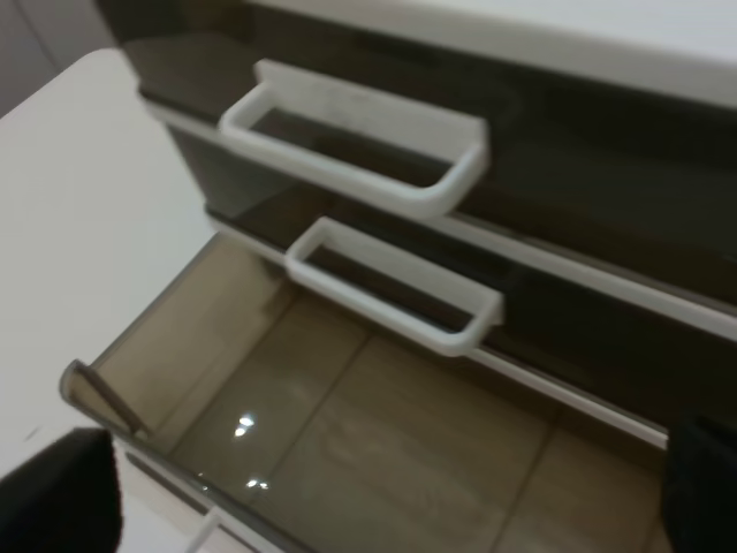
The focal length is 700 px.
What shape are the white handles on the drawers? They are long rectangular loops with rounded corners.
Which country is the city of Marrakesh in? Marrakesh is in Morocco.
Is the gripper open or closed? Open.
Give me the range from the camera to the bottom drawer @ (347, 438). Tell me briefly. 44.4 cm, roughly.
how much behind point (80, 264) is point (21, 138)
Tell me briefly. My estimate is 9.9 cm.
From the viewpoint of this shot, is point (190, 464) under 20 cm away? No
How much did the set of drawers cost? Can't tell from the photo.
Can you estimate how far point (115, 319) is from the bottom drawer @ (347, 438)? Tell me briefly. That's roughly 19.4 cm.
